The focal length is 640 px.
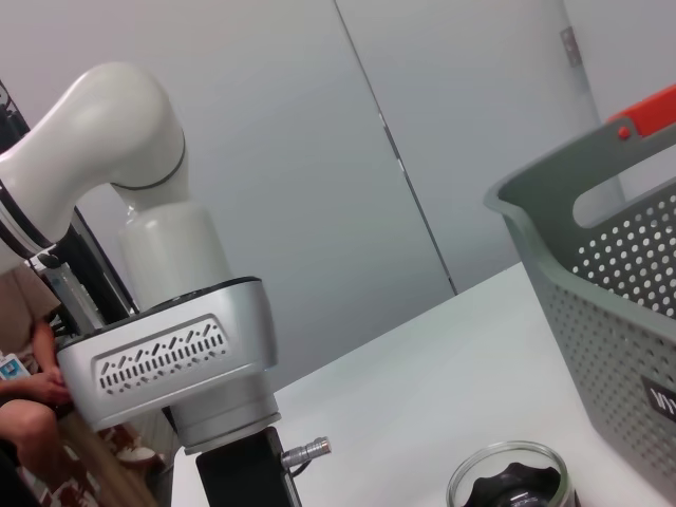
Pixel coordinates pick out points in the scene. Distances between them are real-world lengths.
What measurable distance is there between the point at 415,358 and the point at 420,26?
0.396 metres

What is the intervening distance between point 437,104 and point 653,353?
54.7cm

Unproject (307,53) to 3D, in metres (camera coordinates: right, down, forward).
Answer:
(-0.044, -0.244, 0.767)

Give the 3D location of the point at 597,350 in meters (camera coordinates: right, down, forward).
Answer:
(0.144, 0.053, 0.367)

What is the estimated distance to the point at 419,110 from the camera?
801 mm

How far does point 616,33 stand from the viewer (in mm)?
691

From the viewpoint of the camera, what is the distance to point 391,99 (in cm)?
79.4

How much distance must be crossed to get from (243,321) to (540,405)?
287 mm

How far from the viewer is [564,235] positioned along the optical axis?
45.8 centimetres

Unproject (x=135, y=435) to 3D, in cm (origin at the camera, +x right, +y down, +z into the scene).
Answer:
(-76.7, 65.6, 236.7)

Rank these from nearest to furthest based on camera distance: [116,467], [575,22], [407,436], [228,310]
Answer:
[228,310], [407,436], [575,22], [116,467]

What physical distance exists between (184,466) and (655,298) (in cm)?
48.9

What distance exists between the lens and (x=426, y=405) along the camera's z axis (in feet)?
1.926

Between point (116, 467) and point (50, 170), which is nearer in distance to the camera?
point (50, 170)

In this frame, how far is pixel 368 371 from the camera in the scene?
690mm

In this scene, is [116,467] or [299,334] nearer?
[299,334]

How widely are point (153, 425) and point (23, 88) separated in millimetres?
2110

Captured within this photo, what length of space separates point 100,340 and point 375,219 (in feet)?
1.735

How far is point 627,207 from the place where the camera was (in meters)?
0.466

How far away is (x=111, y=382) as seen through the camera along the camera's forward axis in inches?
13.46

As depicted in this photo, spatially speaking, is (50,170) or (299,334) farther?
(299,334)

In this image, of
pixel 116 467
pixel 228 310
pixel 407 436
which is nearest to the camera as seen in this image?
pixel 228 310

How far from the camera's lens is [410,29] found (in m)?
0.771
